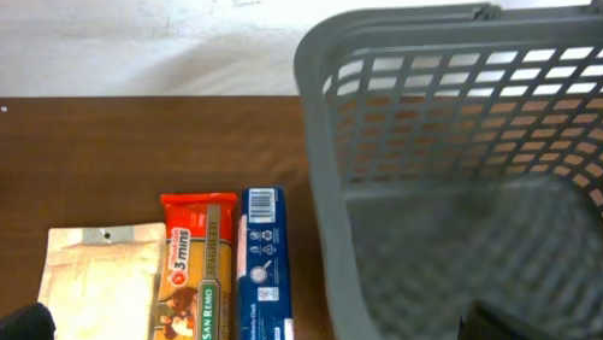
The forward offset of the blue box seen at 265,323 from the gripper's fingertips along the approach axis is 22.7 cm.
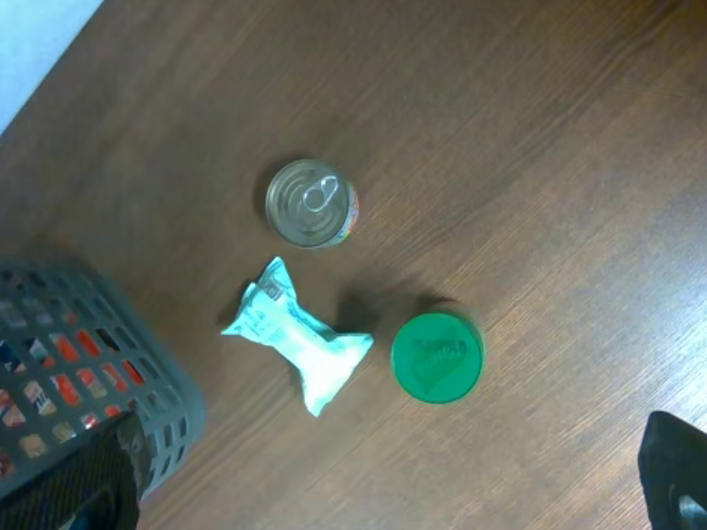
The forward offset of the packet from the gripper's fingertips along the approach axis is 28.1 cm.
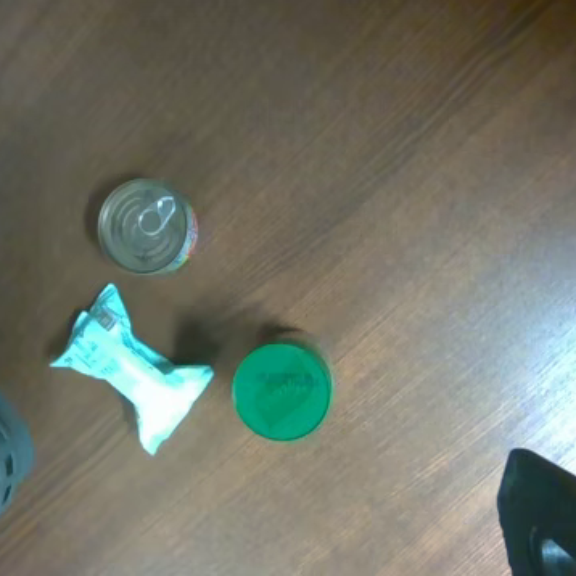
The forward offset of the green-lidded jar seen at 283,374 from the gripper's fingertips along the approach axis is 21.8 cm.
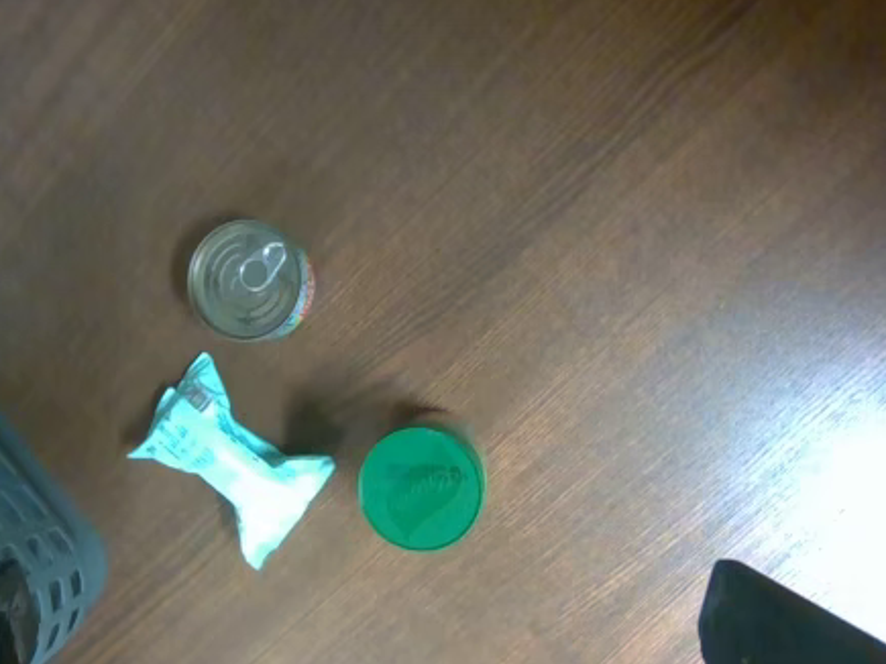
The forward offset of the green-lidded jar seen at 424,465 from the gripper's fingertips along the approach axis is 21.9 cm.
